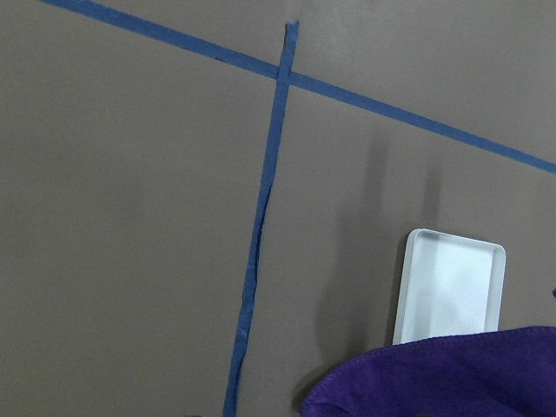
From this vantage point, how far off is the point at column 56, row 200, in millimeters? 233 mm
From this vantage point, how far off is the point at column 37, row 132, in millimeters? 229 mm
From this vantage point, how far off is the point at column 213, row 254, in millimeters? 270 mm
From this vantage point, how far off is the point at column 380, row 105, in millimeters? 323 mm
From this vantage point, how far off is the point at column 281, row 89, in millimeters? 289 mm
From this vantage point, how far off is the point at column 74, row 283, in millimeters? 237 mm
